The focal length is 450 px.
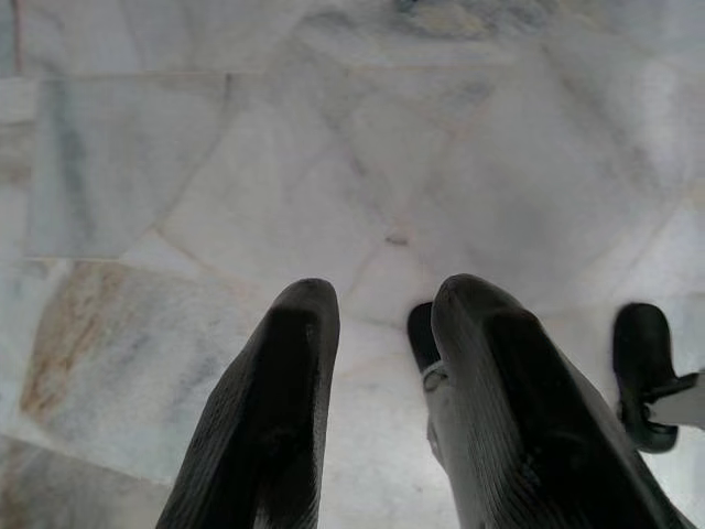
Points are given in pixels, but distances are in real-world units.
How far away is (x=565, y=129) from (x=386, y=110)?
0.885 ft

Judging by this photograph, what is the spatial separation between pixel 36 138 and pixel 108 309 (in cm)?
36.7

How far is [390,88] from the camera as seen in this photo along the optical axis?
70.2 cm

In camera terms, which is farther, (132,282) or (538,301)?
(132,282)

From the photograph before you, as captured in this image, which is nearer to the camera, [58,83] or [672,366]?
[672,366]

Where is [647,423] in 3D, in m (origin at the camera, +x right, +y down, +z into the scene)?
(0.392, 0.212, 0.600)

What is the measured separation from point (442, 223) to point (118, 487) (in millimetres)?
667

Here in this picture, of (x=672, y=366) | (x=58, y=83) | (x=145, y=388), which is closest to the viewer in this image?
(x=672, y=366)

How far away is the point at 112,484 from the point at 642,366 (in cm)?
82.3

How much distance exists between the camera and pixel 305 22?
0.73 metres

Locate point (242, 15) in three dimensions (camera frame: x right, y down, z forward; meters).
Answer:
(-0.193, -0.430, 0.769)

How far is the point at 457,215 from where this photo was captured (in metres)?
0.67

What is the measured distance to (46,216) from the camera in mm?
794

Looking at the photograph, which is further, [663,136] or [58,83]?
[58,83]

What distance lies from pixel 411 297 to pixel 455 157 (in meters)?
0.22

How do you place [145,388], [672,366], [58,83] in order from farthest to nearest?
[58,83], [145,388], [672,366]

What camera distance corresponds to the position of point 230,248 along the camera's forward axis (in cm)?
71.9

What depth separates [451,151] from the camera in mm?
681

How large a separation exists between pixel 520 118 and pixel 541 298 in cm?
27.0

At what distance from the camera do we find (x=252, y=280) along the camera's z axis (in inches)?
27.90

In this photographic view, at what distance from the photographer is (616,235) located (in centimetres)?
64.2

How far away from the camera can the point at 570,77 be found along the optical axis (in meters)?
0.67

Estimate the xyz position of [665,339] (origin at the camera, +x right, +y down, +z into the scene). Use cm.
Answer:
(42.8, 10.2, 61.5)
